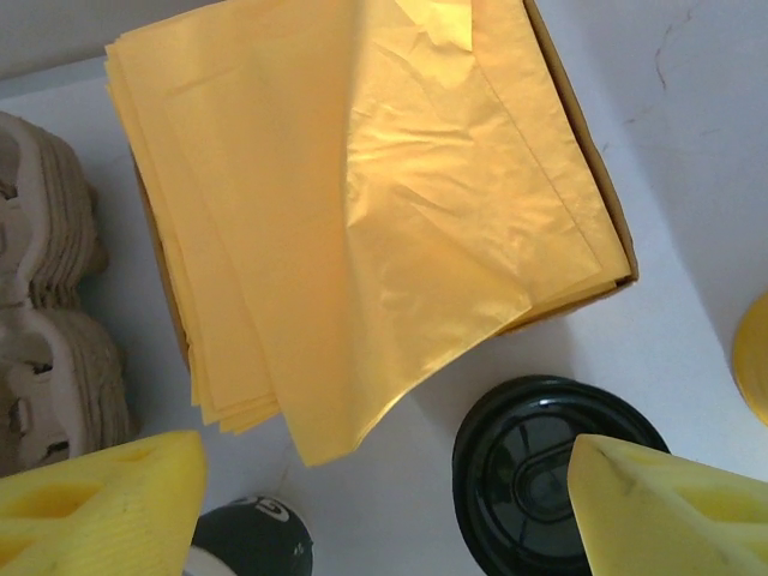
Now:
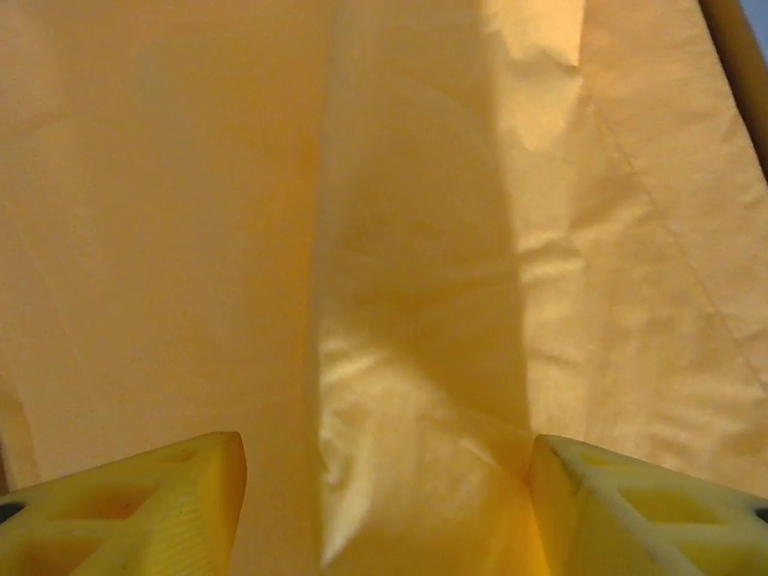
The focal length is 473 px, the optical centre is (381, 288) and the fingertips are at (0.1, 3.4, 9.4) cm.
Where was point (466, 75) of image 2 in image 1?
[411, 51]
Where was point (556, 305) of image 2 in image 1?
[460, 159]
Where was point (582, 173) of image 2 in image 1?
[473, 101]
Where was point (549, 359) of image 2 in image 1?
[457, 184]
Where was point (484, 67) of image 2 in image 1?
[418, 48]
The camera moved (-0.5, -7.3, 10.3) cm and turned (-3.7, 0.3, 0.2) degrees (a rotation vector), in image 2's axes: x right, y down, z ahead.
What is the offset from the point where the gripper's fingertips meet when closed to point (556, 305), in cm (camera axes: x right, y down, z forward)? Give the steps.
Match in image 1: (460, 159)
Lens distortion: small
Without the rotation = (460, 159) rotated by (3.7, -0.3, -0.2) degrees = (459, 125)
Parallax in y = 125 - 305 = -180 px
Pixels from centre = 125 - 288 = -163 px
Depth = (focal length * move down - pixels from centre * move ahead) / parallax = (473 * (-7.3) - (-163) * 10.3) / (-180) = (-3452.9 - (-1678.9)) / (-180) = -1774 / (-180) = 9.9 cm
Right of the camera = (x - centre x) * depth / focal length = (556 - 381) * 9.9 / 473 = 3.7 cm
Down from the camera = (y - centre y) * depth / focal length = (305 - 288) * 9.9 / 473 = 0.4 cm
Offset = (right, down, depth) - fingertips = (3.7, 0.4, 9.9) - (0.1, 3.4, 9.4) = (3.6, -3.0, 0.5) cm
Between the fingers? no
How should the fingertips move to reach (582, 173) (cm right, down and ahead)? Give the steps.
Match in image 1: (473, 101)
Lens distortion: small
Without the rotation = (473, 101) rotated by (3.7, -0.3, -0.2) degrees = (472, 65)
Parallax in x = 472 - 582 = -110 px
Pixels from centre = 472 - 381 = 91 px
Depth = (focal length * move right - pixels from centre * move ahead) / parallax = (473 * (-0.5) - 91 * 10.3) / (-110) = (-236.5 - 937.3) / (-110) = -1173.8 / (-110) = 10.7 cm
Right of the camera = (x - centre x) * depth / focal length = (582 - 381) * 10.7 / 473 = 4.5 cm
Down from the camera = (y - centre y) * depth / focal length = (173 - 288) * 10.7 / 473 = -2.6 cm
Offset = (right, down, depth) - fingertips = (4.5, -2.6, 10.7) - (0.1, 3.4, 9.4) = (4.4, -6.0, 1.3) cm
Between the fingers? no
